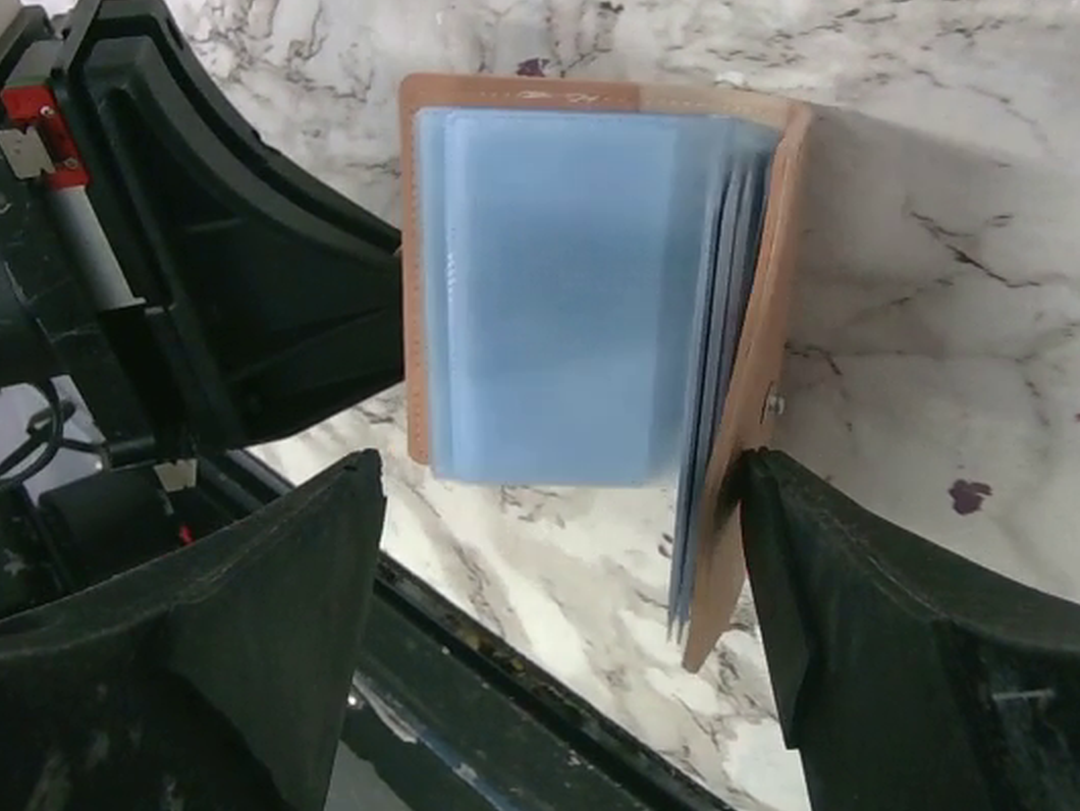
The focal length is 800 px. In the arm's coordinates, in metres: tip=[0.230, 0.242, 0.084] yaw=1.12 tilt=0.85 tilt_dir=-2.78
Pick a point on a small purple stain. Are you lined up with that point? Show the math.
Small purple stain: at (968, 496)
Where the gripper would land, going straight down: (756, 369)
Offset right in the image ≈ 0.053 m
Offset up in the image ≈ -0.020 m
Image right, in the arm's axes = (cos(yaw), sin(yaw)) = (cos(1.12), sin(1.12)) = (0.436, 0.900)
Image up, in the arm's axes = (-sin(yaw), cos(yaw)) = (-0.900, 0.436)
Move = offset right × image right + offset up × image up = 0.053 × (0.436, 0.900) + (-0.020) × (-0.900, 0.436) = (0.041, 0.039) m
New position = tip + move = (0.230, 0.242) + (0.041, 0.039) = (0.271, 0.281) m
Distance to move = √(0.041² + 0.039²) = 0.057 m
Lined up (within 0.02 m)? 0.057 ≥ 0.02, so no
